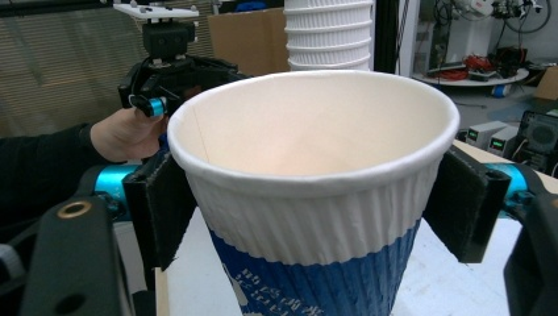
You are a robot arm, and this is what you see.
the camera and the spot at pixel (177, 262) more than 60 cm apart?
nope
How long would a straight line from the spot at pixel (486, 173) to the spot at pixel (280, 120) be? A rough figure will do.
6 cm
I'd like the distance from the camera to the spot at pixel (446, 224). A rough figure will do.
8 cm
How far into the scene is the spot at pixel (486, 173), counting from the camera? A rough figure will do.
7 cm
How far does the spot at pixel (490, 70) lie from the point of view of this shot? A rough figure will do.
250 cm
